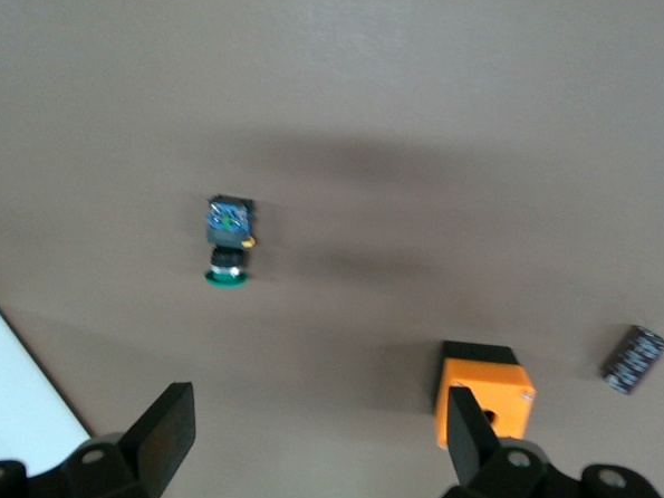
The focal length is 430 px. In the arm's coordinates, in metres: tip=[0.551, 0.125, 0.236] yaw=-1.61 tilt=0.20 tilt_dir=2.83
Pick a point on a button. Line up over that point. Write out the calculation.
Button: pixel (229, 239)
Where the gripper would land: (352, 224)
Gap right in the picture ~ -0.105 m
Gap up in the picture ~ -0.005 m
Picture right, in the arm's axes = (cos(yaw), sin(yaw)) = (cos(-1.61), sin(-1.61)) = (-0.039, -0.999)
Picture up, in the arm's axes = (-sin(yaw), cos(yaw)) = (0.999, -0.039)
Move = gap right * picture right + gap up * picture up = -0.105 * (-0.039, -0.999) + (-0.005) * (0.999, -0.039) = (-0.001, 0.105) m
New position = tip + move = (0.551, 0.125) + (-0.001, 0.105) = (0.550, 0.230) m
Length of the move = sqrt((-0.001)**2 + 0.105**2) = 0.105 m
Already lined up (within 0.02 m)? 0.105 >= 0.02, so no
